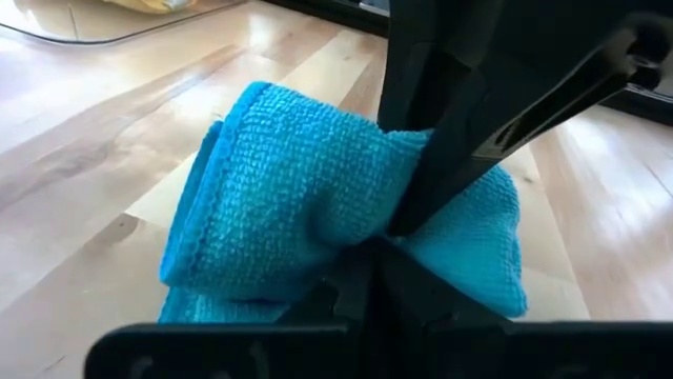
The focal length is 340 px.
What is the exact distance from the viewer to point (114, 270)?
9.8cm

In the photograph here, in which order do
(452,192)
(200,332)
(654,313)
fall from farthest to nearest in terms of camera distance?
(654,313), (452,192), (200,332)

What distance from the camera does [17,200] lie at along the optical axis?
0.353 ft

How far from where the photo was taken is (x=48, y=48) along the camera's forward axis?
0.18 metres

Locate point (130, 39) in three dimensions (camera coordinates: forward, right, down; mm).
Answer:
(208, -129, -95)

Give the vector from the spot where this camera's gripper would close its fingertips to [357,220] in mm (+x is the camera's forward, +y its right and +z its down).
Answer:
(-27, -6, -12)

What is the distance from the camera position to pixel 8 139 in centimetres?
12.6

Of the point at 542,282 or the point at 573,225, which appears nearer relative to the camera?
the point at 542,282

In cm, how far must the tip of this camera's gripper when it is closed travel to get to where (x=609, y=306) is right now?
9.8

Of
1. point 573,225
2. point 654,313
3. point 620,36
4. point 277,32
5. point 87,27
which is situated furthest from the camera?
point 277,32

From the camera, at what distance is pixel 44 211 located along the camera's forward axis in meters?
0.11

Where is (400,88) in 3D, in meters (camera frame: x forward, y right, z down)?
(0.095, 0.017, -0.029)

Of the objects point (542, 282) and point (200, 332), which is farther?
point (542, 282)

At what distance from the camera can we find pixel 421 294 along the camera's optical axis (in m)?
0.07

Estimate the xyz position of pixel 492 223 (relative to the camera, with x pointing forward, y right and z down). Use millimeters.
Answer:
(96, 43, 9)

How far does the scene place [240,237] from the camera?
74mm

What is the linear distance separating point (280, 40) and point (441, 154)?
21.5cm

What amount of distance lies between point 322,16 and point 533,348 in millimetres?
355

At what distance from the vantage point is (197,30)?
0.24 meters

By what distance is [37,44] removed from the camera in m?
0.18

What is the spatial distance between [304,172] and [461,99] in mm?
40

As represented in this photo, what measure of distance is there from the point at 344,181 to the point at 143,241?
0.07 m

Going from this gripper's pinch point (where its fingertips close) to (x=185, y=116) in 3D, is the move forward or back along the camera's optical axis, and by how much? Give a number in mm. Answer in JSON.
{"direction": "forward", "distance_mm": 51}

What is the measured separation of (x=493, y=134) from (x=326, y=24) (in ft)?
0.93

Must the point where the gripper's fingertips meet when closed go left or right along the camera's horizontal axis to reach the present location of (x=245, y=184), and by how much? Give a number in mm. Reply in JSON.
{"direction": "left", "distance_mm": 31}

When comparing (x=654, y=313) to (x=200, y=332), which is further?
(x=654, y=313)
